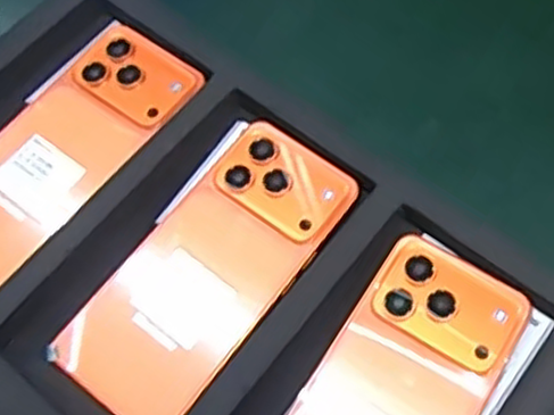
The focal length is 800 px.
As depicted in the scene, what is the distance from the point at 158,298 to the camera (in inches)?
16.51

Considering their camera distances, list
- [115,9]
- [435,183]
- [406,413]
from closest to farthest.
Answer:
[406,413] → [435,183] → [115,9]

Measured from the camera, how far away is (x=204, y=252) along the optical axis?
0.428m

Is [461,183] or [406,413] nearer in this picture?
[406,413]

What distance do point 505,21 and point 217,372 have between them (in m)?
0.269

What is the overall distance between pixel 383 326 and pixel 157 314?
0.114 meters

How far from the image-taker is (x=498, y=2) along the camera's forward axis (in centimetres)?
48.0

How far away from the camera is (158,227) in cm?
43.5

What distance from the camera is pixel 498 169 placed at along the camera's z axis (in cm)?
44.4

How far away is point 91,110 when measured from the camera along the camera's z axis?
470 mm

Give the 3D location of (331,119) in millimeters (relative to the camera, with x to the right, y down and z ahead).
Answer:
(32, -51, 458)

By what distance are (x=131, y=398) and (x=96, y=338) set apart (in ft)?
0.123

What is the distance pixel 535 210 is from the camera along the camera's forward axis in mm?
429

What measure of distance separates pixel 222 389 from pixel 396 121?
18.2 centimetres

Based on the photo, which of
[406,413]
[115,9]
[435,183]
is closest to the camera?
[406,413]

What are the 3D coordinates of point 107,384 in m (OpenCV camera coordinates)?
(-0.080, 0.084, 0.403)

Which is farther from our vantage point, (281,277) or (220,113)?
(220,113)

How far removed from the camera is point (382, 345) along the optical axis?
0.393 m

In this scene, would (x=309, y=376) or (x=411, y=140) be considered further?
(x=411, y=140)

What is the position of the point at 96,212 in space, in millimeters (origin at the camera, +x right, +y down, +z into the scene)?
(-94, 2, 432)

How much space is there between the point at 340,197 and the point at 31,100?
0.196m

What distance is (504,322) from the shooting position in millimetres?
387

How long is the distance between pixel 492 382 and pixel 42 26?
32.9 cm
